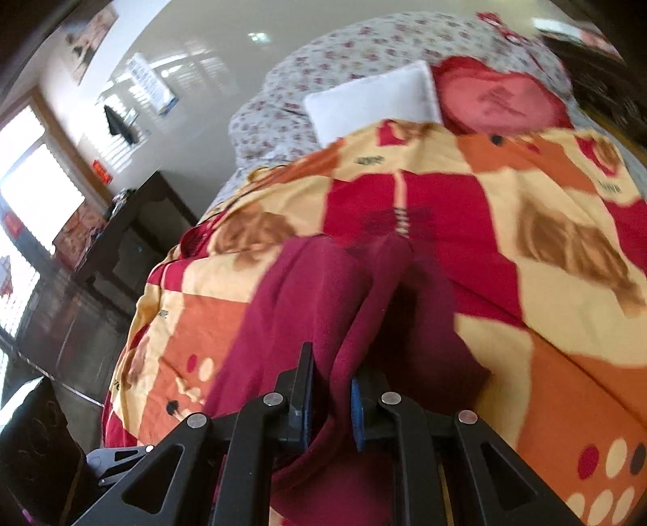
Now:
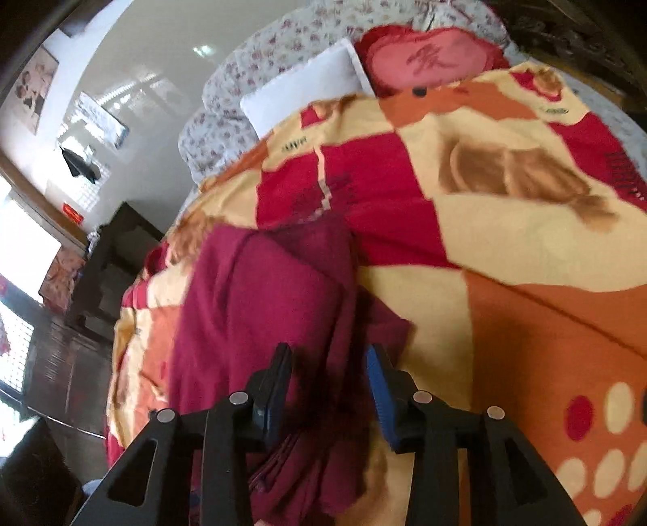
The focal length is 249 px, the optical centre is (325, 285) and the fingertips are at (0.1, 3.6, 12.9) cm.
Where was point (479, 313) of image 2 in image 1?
[537, 372]
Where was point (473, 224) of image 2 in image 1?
[544, 293]
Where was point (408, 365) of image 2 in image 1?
[478, 409]
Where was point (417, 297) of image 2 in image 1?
[492, 350]
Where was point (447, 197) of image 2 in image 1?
[523, 261]
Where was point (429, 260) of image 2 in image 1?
[506, 318]
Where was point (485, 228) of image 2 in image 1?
[551, 298]
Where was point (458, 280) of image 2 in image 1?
[526, 341]
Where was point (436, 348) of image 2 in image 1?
[501, 397]
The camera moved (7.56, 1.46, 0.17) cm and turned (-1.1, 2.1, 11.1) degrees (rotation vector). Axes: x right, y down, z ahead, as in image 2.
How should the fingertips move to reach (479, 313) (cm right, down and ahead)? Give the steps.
Match in image 1: (537, 372)
Lens distortion: too large to triangulate
Depth by eye ≈ 15.1 cm
Right of the camera ≈ 10.9 cm
Down from the camera ≈ 2.0 cm
Offset = (right, down, depth) - fingertips = (10.9, 2.0, 15.1) - (0.1, 3.6, 12.9) = (10.8, -1.6, 2.2) cm
Would closing now pinch that exact spot? no
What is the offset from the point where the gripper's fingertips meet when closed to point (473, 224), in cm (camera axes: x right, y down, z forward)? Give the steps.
Match in image 1: (544, 293)
Lens distortion: too large to triangulate
Depth by eye ≈ 16.6 cm
Right of the camera ≈ 11.7 cm
Down from the camera ≈ -4.8 cm
Offset = (right, down, depth) - fingertips = (11.7, -4.8, 16.6) - (0.1, 3.6, 12.9) = (11.6, -8.4, 3.7) cm
Would closing now pinch that exact spot? no
